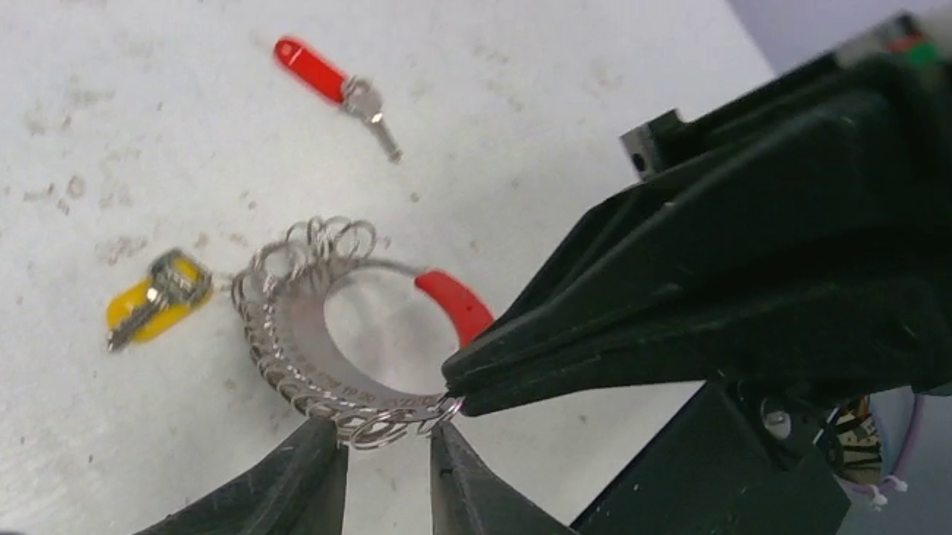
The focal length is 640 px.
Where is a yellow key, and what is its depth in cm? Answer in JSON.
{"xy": [155, 303], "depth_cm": 26.8}
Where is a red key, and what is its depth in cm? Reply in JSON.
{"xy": [297, 57], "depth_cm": 34.2}
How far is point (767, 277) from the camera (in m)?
0.14
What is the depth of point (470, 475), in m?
0.10
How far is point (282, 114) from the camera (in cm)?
32.9
